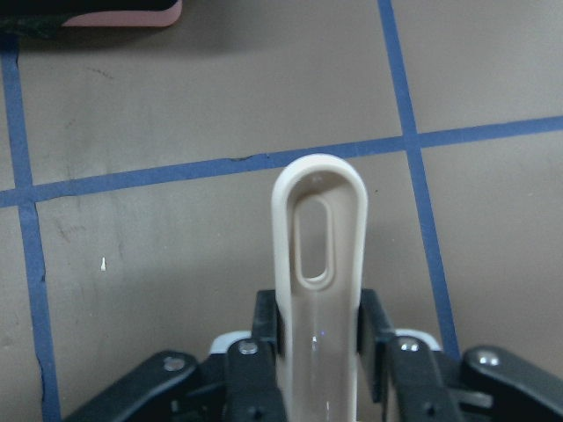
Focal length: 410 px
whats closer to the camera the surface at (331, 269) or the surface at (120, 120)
surface at (331, 269)
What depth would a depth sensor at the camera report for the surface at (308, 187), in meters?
0.148
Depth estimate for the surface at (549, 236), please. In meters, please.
0.268
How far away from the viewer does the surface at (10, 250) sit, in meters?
0.238
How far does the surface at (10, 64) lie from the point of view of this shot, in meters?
0.250
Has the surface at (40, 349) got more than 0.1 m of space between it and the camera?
yes
